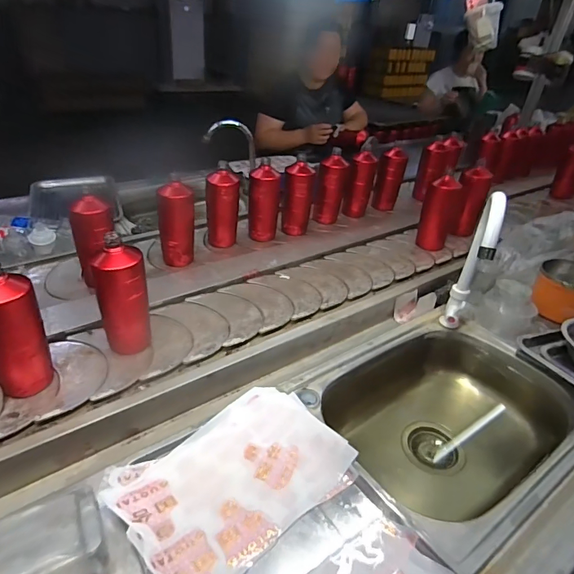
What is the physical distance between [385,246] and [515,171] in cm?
103.7

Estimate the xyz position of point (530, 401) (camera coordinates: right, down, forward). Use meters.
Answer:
(0.461, 0.216, 0.807)

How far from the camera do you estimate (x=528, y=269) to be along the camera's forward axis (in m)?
0.96

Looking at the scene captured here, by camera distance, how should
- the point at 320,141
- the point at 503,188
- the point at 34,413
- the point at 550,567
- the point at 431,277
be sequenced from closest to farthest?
the point at 550,567, the point at 34,413, the point at 431,277, the point at 503,188, the point at 320,141

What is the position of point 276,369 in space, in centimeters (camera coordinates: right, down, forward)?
(-2.2, 15.6, 78.3)

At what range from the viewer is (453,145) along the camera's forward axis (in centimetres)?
143.8

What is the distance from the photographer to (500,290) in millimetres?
865

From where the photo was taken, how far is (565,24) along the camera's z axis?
5.890 ft

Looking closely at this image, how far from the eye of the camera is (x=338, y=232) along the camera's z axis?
3.852ft

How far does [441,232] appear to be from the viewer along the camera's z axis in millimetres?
1114

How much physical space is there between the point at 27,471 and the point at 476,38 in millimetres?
1833

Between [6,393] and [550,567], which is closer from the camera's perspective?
[550,567]

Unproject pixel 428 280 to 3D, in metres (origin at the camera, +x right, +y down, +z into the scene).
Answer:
(0.332, -0.016, 0.985)

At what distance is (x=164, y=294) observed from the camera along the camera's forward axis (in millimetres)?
839

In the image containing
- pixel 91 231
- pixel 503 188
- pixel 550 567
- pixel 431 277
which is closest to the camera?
pixel 550 567

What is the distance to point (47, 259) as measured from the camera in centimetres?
95.8

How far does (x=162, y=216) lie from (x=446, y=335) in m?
0.66

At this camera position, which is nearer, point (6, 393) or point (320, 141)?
point (6, 393)

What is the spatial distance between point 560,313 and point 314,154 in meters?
1.30

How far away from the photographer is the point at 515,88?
2290 millimetres

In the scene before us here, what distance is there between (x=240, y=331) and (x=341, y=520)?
0.36 metres

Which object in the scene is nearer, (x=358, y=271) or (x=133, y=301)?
(x=133, y=301)

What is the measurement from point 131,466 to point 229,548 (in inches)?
6.61
